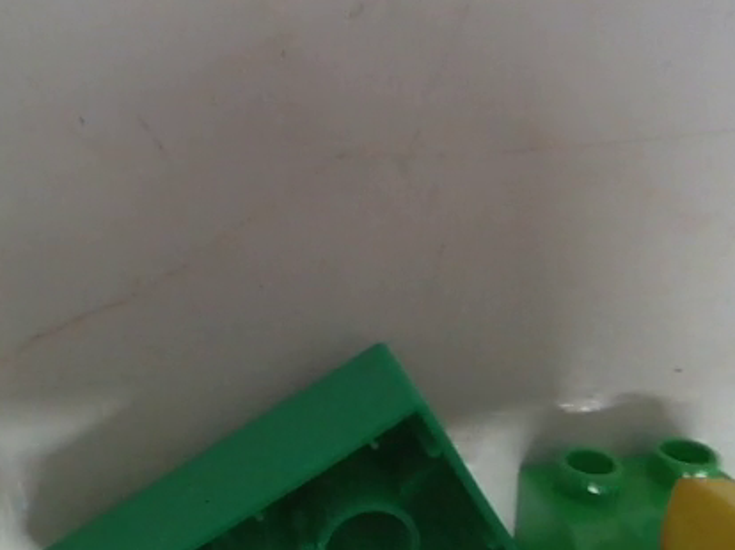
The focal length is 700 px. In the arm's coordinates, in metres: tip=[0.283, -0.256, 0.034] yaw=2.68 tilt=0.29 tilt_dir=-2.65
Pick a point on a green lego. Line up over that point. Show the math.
Green lego: at (327, 542)
Spot straight below the gripper: (314, 517)
Offset right in the picture ≈ 0.001 m
Offset up in the picture ≈ 0.000 m
Picture right, in the arm's axes = (cos(yaw), sin(yaw)) = (cos(2.68), sin(2.68)) = (-0.895, 0.445)
Picture up, in the arm's axes = (-sin(yaw), cos(yaw)) = (-0.445, -0.895)
Move = offset right × picture right + offset up × picture up = 0.001 × (-0.895, 0.445) + 0.000 × (-0.445, -0.895) = (-0.001, 0.000) m
New position = tip + move = (0.283, -0.256) + (-0.001, 0.000) = (0.282, -0.256) m
Distance to move = √((-0.001)² + 0.000²) = 0.001 m
Lined up to begin with (within 0.02 m)? 0.001 < 0.02, so yes
